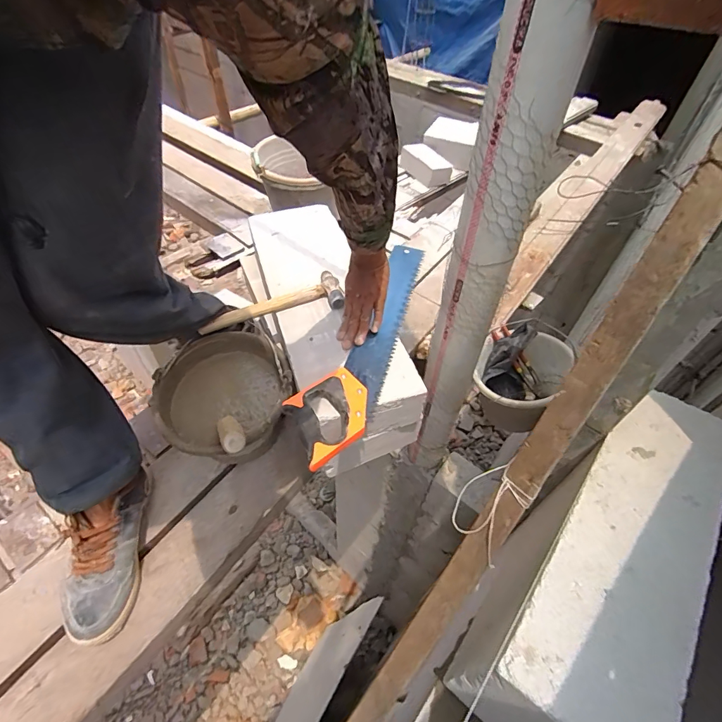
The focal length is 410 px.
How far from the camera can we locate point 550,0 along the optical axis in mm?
344

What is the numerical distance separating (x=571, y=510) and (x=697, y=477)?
0.123 m

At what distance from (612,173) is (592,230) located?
2.753 ft

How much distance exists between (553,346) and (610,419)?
66.8cm

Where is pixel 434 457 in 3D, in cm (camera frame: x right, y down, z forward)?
(17.2, 22.6, 95.2)

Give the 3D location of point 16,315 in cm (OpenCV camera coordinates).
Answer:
(-38.1, -5.0, 45.0)

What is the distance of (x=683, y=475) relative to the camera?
351 mm

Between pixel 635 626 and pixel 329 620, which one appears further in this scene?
pixel 329 620

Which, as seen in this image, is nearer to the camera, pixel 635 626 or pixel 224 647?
pixel 635 626

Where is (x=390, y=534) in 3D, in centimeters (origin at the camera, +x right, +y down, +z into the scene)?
(10.2, 60.2, 140.6)

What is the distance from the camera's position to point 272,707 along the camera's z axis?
1.993 metres

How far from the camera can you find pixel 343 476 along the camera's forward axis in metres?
1.419

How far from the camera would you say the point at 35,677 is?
1.928 ft

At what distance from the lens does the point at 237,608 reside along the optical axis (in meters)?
2.179

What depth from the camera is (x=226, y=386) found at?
2.466 feet

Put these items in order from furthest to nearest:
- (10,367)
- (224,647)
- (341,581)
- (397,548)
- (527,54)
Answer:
(341,581) → (224,647) → (397,548) → (10,367) → (527,54)

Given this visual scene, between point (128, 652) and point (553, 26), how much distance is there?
915 millimetres

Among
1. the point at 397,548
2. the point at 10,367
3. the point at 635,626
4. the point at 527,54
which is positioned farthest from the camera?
the point at 397,548

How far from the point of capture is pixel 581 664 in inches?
10.37

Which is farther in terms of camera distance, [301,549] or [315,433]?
[301,549]

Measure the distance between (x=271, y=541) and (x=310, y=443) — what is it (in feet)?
6.825

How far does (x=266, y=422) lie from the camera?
26.24 inches

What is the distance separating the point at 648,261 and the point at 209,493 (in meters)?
0.754
